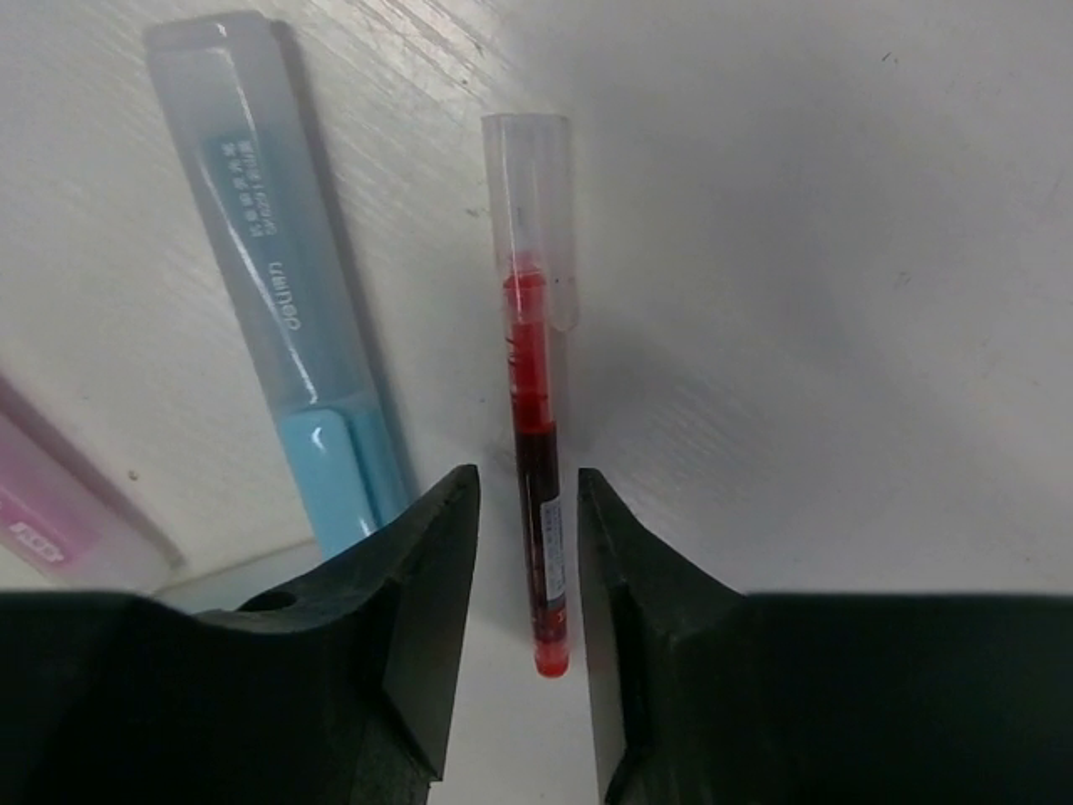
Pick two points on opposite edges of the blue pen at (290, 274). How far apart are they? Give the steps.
Actual size ≈ 2.3 cm
Edge pixels: (230, 296), (338, 257)
Apparent size = √((338 − 230)² + (296 − 257)²) = 115 px
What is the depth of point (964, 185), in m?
0.130
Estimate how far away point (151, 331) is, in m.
0.144
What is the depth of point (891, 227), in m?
0.133
